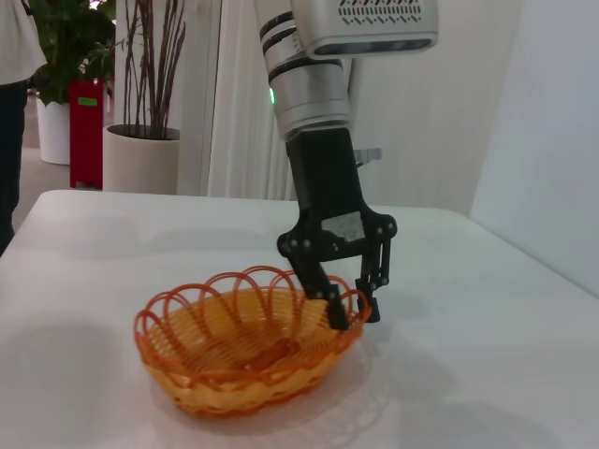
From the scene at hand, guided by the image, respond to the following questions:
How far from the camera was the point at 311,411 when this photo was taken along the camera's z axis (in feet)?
1.157

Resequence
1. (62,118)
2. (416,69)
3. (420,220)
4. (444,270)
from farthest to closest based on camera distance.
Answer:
(62,118)
(416,69)
(420,220)
(444,270)

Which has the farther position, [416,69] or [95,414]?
[416,69]

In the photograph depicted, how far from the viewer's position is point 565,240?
67.1 cm

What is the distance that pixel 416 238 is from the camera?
0.718 m

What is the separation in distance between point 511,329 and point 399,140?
714mm

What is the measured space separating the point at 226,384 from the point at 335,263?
0.989 feet

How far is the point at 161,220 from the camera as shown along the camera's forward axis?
0.657m

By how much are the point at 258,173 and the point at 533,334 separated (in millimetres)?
1179

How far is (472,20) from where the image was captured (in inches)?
35.95

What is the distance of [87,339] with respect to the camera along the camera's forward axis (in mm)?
400

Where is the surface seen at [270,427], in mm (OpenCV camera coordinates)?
(-20, 119, 334)

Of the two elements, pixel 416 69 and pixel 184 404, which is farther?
pixel 416 69

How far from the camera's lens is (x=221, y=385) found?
30.8 centimetres

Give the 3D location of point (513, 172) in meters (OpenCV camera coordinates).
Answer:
(0.283, -0.072, 0.776)

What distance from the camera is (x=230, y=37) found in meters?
1.468

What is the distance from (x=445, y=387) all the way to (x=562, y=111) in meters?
0.439

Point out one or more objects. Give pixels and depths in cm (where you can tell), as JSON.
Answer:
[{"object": "red bin", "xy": [87, 131], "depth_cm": 249.5}, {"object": "person", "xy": [14, 104]}, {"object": "basket", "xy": [244, 351], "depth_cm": 39.7}, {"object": "potted plant", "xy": [141, 104]}]
